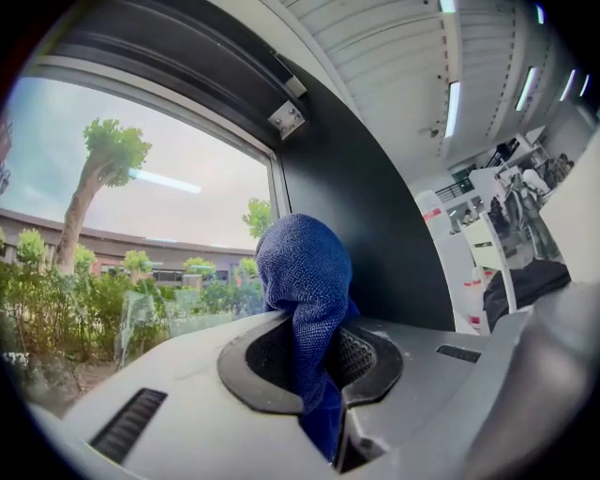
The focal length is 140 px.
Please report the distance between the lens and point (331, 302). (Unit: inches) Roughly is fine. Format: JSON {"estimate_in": 3}
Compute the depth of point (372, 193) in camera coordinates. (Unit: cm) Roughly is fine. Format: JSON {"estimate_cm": 11}
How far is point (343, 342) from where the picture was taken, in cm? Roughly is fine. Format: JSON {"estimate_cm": 7}
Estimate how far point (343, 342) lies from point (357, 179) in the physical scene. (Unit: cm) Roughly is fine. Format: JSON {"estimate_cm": 12}
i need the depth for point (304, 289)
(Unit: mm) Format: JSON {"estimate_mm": 76}
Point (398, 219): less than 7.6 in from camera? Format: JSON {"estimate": true}
